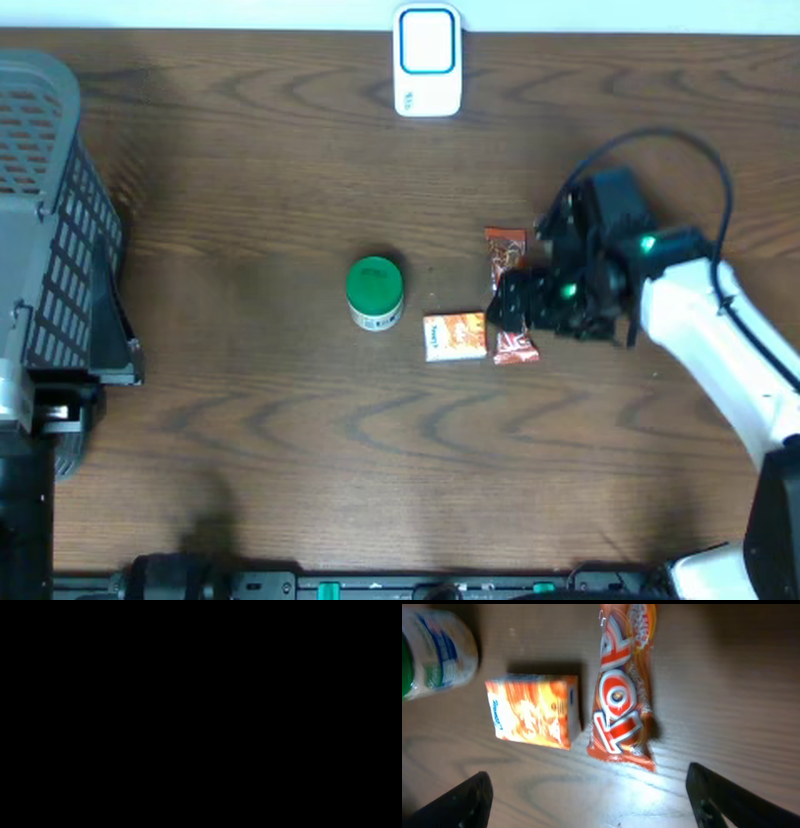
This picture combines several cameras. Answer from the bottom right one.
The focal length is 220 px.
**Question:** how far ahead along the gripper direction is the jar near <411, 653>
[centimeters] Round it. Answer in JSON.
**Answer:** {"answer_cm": 8}

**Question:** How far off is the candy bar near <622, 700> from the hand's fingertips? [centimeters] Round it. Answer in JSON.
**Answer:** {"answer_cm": 6}

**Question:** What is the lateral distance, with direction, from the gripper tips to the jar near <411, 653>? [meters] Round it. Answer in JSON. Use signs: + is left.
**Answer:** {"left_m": 0.12}

